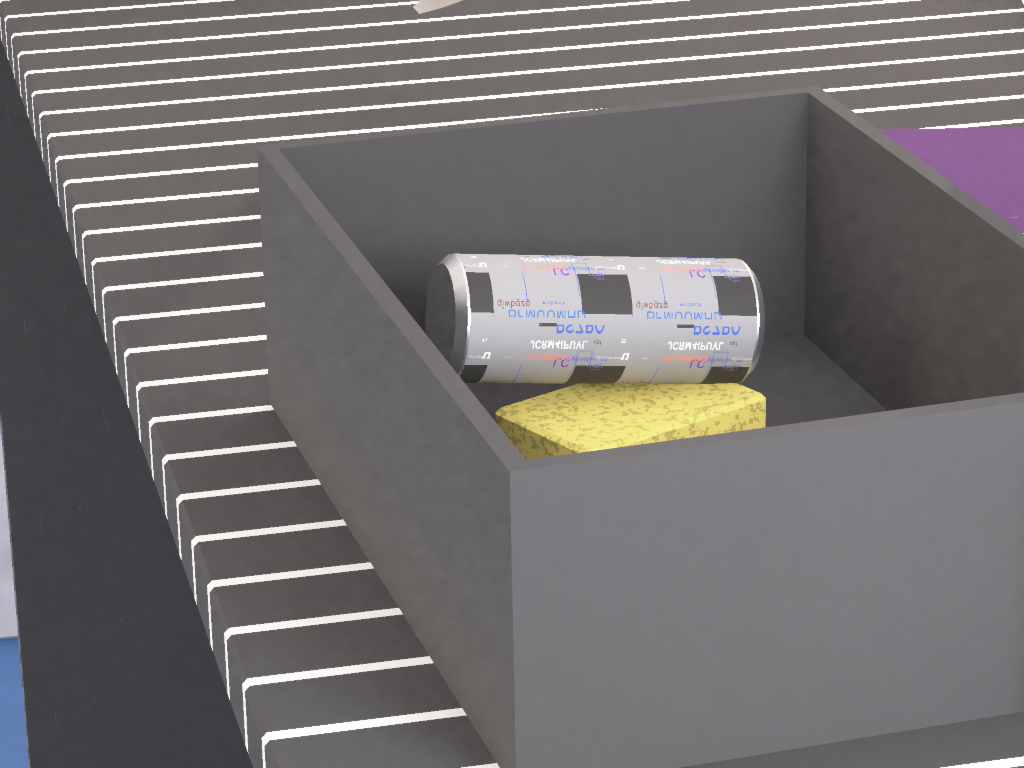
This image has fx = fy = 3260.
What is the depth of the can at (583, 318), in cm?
135.0
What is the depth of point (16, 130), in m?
2.334
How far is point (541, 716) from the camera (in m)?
1.108
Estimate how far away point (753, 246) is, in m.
1.489
